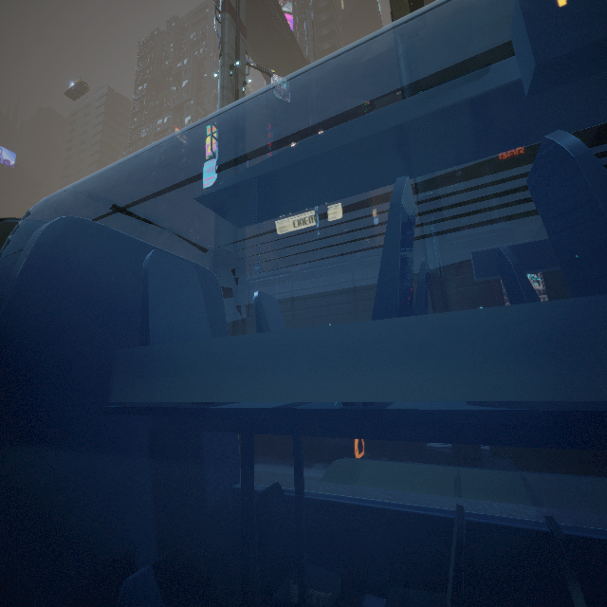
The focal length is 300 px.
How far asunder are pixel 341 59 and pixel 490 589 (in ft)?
159

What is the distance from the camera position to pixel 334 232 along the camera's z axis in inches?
1683

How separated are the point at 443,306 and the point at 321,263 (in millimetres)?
18310

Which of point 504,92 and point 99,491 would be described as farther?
point 99,491

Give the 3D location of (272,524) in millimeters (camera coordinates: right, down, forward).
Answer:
(-267, 1910, 2629)

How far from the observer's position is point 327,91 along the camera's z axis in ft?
141

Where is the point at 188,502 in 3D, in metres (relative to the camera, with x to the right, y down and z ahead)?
(-1.15, 1.99, 3.04)

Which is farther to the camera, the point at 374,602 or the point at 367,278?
the point at 367,278

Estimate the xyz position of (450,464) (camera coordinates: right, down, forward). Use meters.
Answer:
(5.30, 5.77, 10.90)

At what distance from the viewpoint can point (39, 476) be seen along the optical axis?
2012 mm

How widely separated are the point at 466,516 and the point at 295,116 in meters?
51.7

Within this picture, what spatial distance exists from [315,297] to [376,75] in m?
29.5

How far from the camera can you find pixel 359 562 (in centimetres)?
289

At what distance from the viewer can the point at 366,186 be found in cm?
251

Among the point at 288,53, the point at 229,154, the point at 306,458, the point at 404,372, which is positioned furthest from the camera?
the point at 288,53

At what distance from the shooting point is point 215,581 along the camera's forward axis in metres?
3.10

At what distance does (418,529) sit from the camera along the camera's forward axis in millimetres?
2742

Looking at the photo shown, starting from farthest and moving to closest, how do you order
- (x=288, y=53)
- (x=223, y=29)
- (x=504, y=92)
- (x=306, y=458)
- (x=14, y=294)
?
(x=288, y=53)
(x=223, y=29)
(x=306, y=458)
(x=14, y=294)
(x=504, y=92)

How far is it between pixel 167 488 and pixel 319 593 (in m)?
1.57

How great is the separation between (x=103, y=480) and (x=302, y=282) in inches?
1042

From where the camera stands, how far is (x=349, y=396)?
900 millimetres

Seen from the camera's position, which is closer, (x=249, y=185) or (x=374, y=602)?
(x=249, y=185)

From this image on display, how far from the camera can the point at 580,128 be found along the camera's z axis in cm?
198
